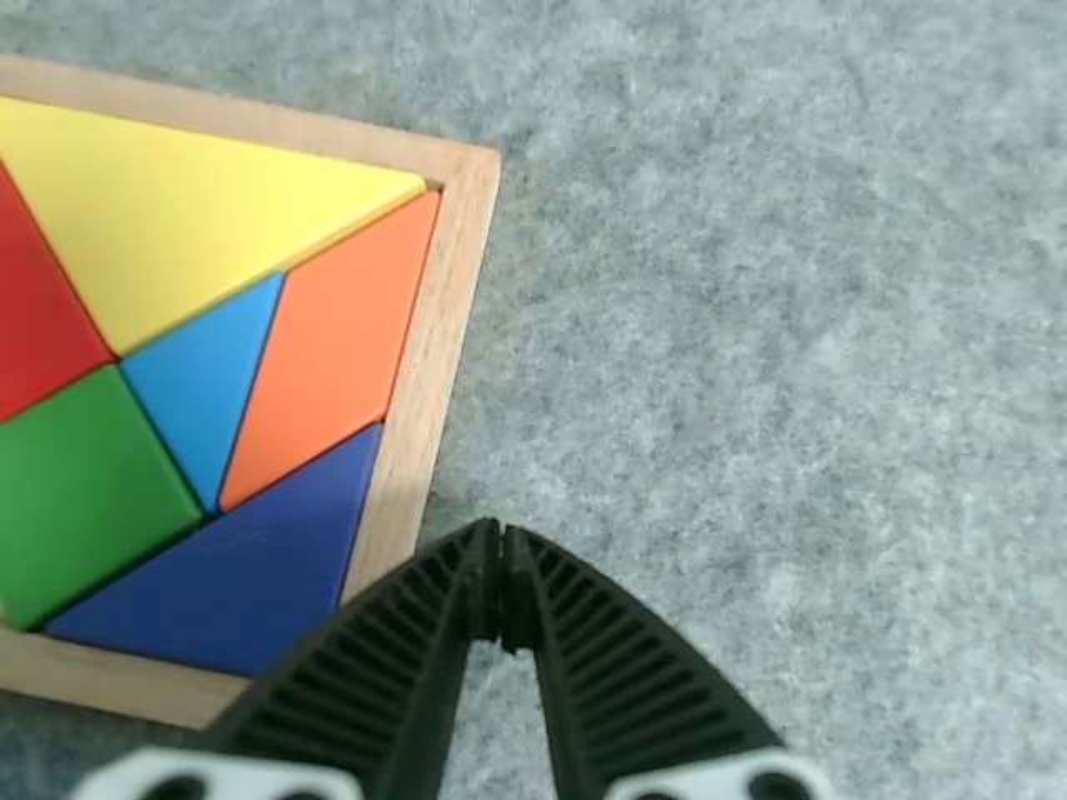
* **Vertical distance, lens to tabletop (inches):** 5.8
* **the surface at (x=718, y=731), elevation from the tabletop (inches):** 2.4
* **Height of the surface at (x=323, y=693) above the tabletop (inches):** 2.1
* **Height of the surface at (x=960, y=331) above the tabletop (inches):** 0.0
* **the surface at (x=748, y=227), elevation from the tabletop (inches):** 0.0
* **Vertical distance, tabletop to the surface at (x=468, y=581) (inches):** 1.4
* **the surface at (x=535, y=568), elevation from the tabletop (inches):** 1.3
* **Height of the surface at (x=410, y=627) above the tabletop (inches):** 1.8
